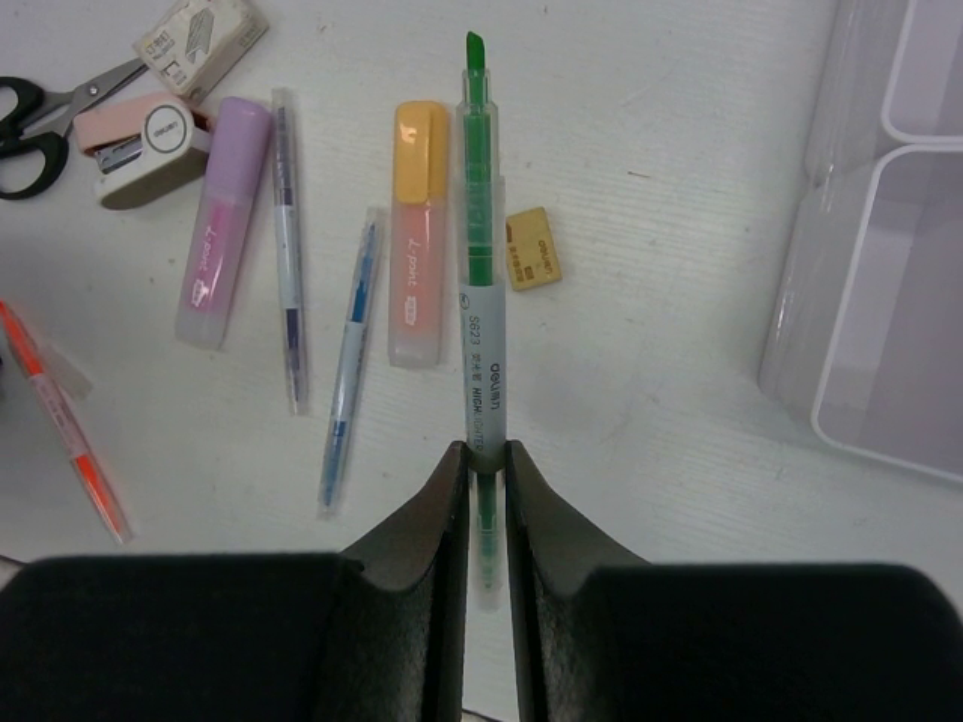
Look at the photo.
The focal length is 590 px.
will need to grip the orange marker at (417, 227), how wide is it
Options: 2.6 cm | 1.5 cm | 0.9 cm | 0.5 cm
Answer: 2.6 cm
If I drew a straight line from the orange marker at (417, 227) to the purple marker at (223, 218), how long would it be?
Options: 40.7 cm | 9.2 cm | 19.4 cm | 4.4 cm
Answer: 9.2 cm
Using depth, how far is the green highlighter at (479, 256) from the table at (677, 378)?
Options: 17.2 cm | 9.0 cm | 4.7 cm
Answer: 17.2 cm
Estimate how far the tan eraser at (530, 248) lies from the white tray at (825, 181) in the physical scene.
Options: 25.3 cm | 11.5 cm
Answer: 11.5 cm
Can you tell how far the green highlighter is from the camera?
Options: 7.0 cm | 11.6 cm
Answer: 11.6 cm
